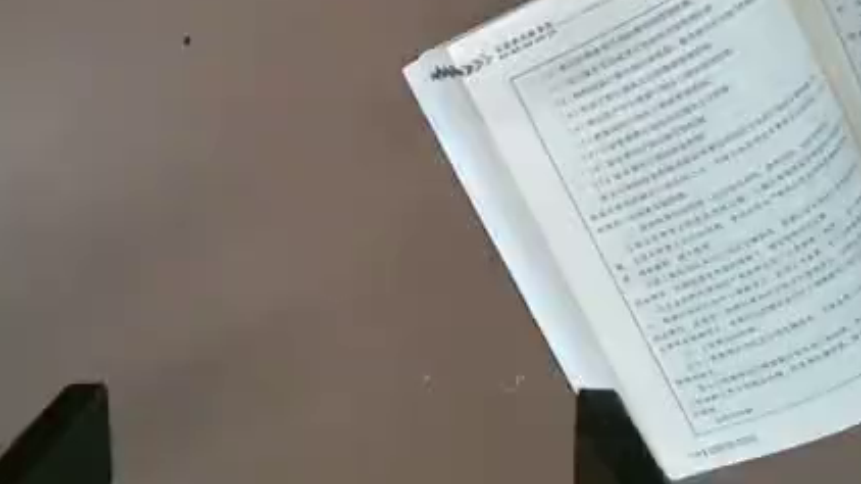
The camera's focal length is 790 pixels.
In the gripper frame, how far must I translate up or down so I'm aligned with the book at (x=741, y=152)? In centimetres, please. Up by 2.4 cm.
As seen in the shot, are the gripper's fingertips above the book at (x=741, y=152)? No.
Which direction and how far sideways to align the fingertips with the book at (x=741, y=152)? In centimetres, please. Right by 15.2 cm.
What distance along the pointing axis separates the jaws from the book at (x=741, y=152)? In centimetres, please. 18.0 cm.
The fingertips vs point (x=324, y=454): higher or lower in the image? Higher.
